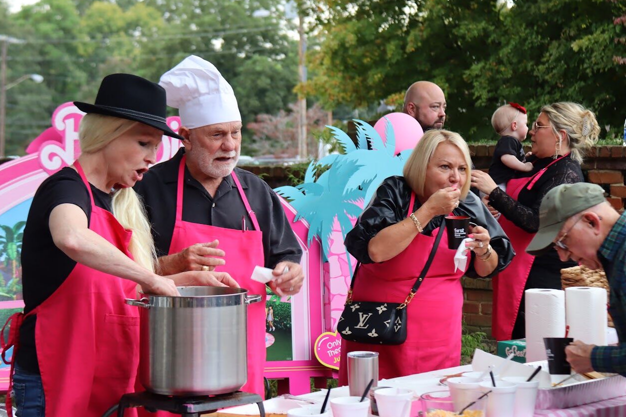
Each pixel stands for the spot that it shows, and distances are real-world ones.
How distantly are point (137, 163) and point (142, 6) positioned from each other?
202 feet

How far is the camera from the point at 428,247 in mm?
3240

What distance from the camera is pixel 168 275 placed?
2.79 meters

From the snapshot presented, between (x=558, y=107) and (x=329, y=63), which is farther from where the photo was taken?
(x=329, y=63)

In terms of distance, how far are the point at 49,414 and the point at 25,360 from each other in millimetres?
189

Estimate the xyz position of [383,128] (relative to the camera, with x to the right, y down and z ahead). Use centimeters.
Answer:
(41, -47, 450)

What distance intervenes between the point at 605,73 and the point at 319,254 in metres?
8.40

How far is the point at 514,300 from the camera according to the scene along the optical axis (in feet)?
14.4

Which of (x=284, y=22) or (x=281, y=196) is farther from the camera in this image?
(x=284, y=22)

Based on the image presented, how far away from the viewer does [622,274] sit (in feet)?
7.07

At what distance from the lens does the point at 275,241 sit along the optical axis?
128 inches

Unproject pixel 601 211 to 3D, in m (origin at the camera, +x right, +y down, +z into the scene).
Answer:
(0.84, 0.01, 2.23)

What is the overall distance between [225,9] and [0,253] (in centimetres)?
5096

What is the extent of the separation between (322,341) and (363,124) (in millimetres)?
1298

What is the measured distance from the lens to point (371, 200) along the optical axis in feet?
11.1

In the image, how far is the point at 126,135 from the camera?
8.19 feet

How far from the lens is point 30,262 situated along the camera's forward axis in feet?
7.96

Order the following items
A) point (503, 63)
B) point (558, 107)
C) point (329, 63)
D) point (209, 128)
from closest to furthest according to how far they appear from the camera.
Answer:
point (209, 128) < point (558, 107) < point (503, 63) < point (329, 63)

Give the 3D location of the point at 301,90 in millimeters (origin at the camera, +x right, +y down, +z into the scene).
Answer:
(-288, -2889, 18848)

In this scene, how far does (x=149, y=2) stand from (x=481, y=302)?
2481 inches

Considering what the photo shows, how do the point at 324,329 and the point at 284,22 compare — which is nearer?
the point at 324,329

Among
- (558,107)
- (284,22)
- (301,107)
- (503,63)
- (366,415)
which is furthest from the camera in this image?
(284,22)

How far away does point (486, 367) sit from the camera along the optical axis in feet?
8.63
